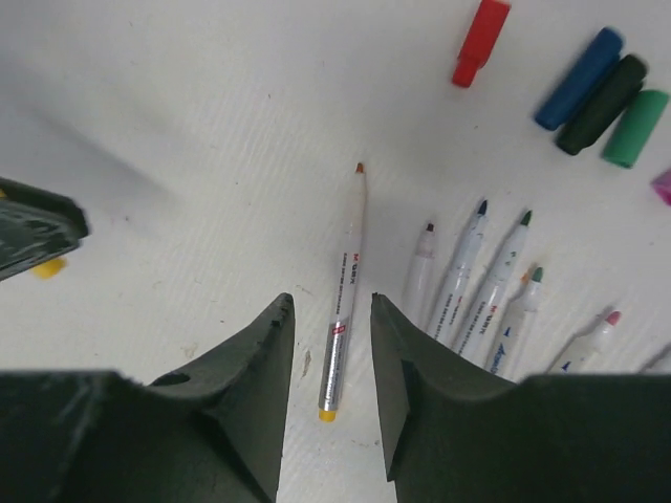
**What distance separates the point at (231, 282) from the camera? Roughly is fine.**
~22 centimetres

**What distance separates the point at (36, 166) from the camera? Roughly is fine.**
~23 centimetres

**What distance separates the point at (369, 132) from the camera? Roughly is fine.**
~19 centimetres

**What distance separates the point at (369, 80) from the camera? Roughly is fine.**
~19 centimetres

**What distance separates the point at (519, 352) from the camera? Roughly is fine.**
~19 centimetres

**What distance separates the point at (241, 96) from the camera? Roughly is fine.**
~20 centimetres

